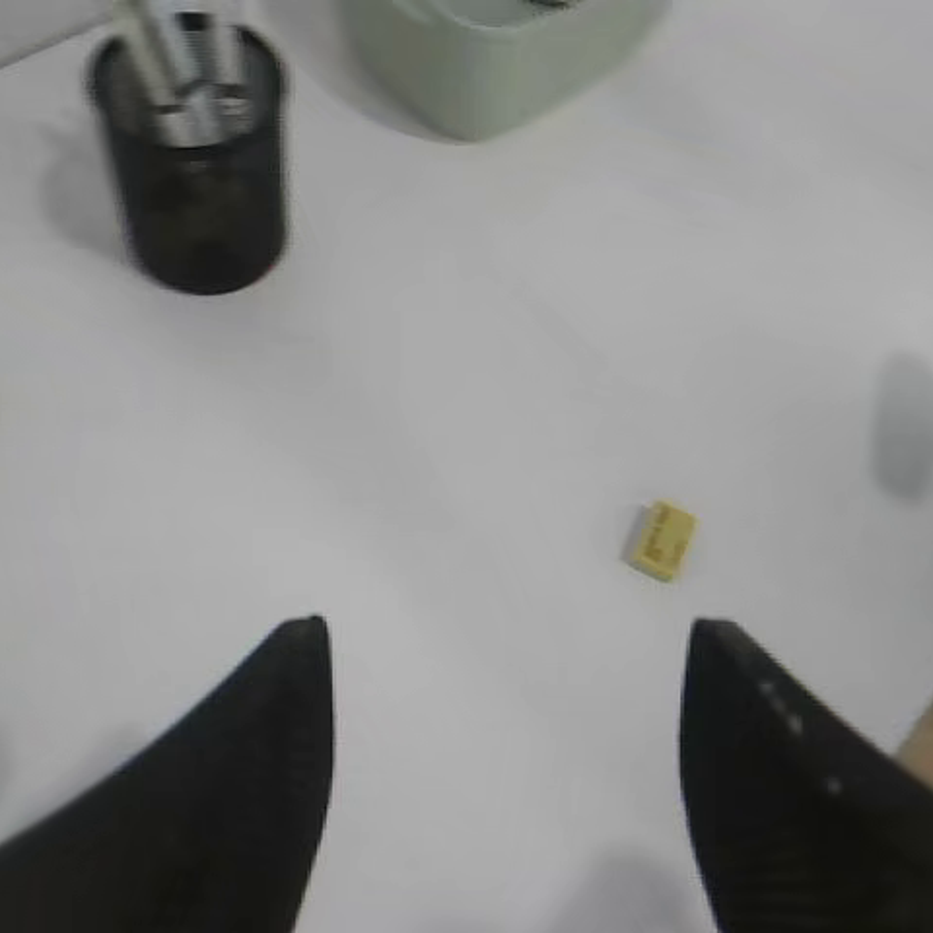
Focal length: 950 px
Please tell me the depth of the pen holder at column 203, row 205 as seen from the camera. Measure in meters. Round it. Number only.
0.42
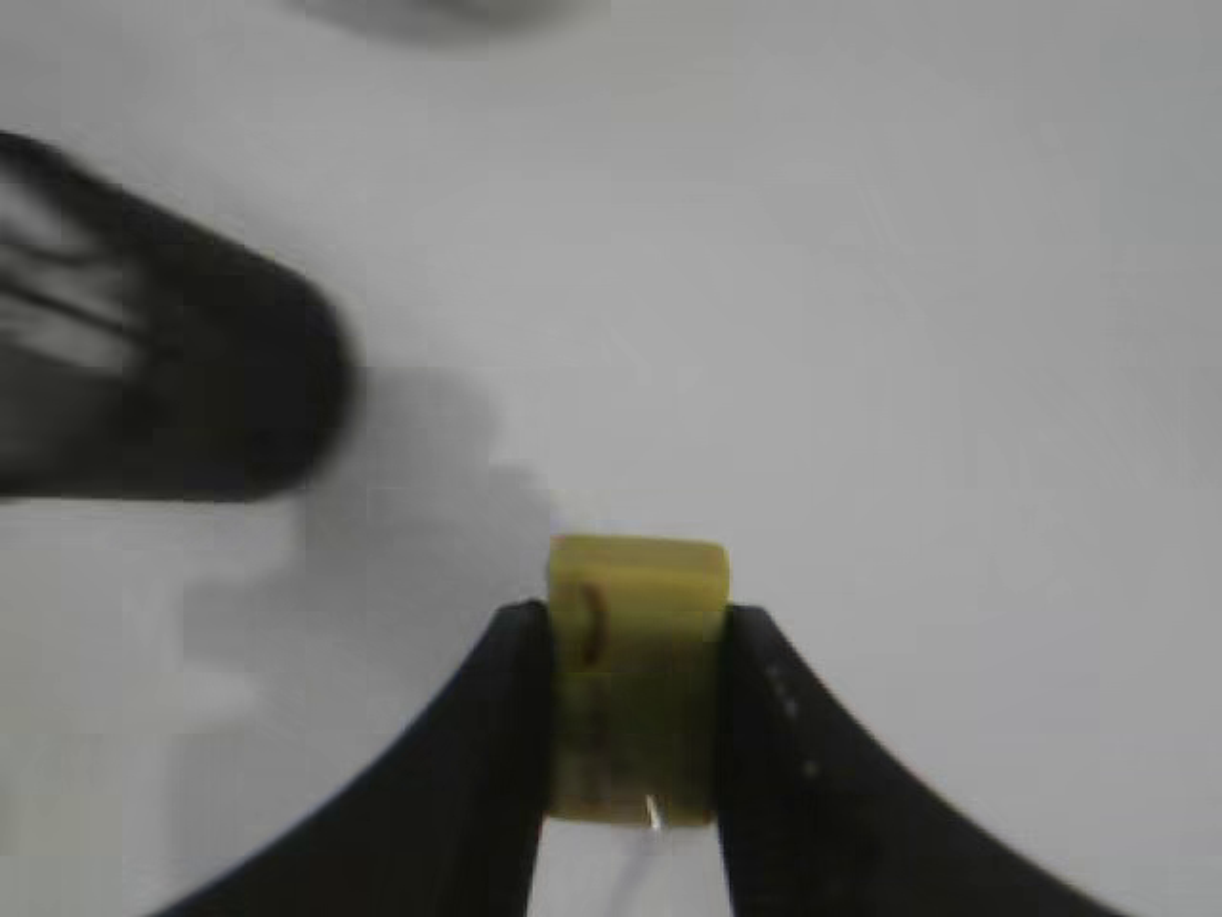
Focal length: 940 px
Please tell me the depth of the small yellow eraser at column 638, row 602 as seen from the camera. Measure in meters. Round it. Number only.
0.10
